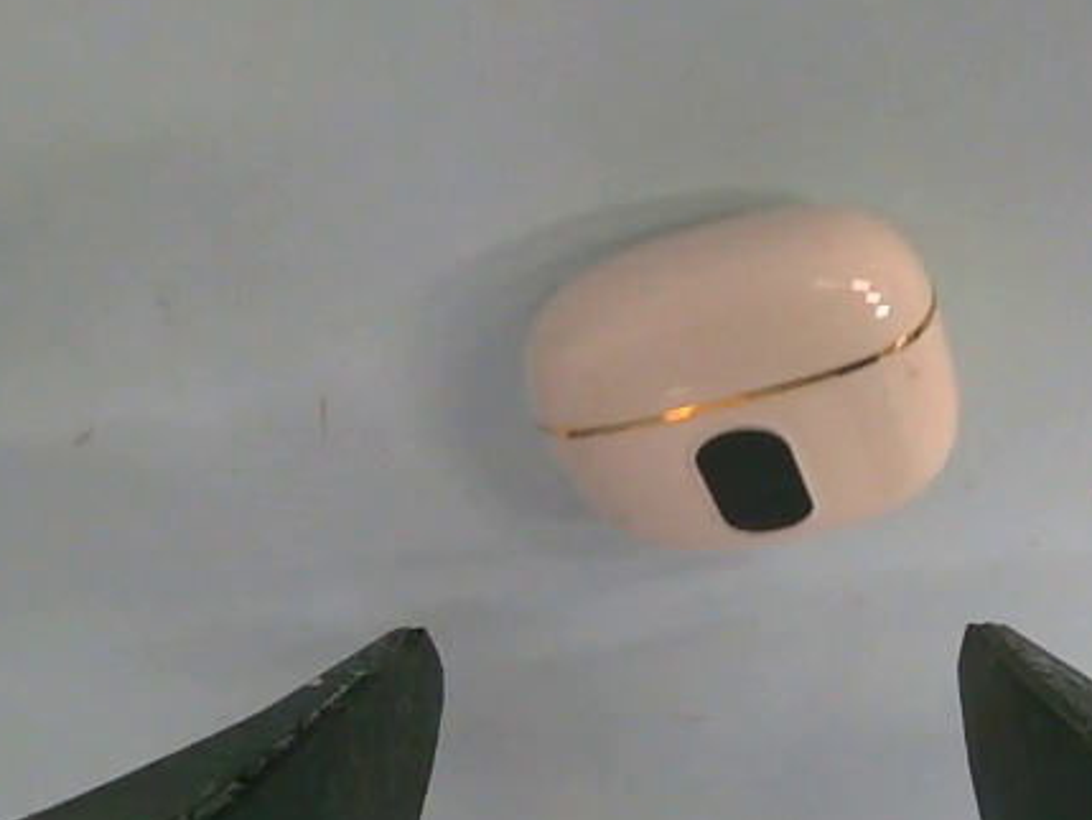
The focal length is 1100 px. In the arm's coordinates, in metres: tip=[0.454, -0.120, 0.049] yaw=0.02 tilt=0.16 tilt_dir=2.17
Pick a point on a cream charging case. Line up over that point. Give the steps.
Cream charging case: pixel (742, 367)
Going straight down, the gripper lands at: (716, 490)
Gap right in the image ≈ 0.005 m
Gap up in the image ≈ 0.038 m
Image right, in the arm's axes = (cos(yaw), sin(yaw)) = (cos(0.02), sin(0.02)) = (1.000, 0.020)
Image up, in the arm's axes = (-sin(yaw), cos(yaw)) = (-0.020, 1.000)
Move = gap right × image right + gap up × image up = 0.005 × (1.000, 0.020) + 0.038 × (-0.020, 1.000) = (0.004, 0.038) m
Target = tip + move = (0.454, -0.120) + (0.004, 0.038) = (0.458, -0.082) m
Length of the move = √(0.004² + 0.038²) = 0.038 m
Lined up already (within 0.02 m)? 0.038 ≥ 0.02, so no
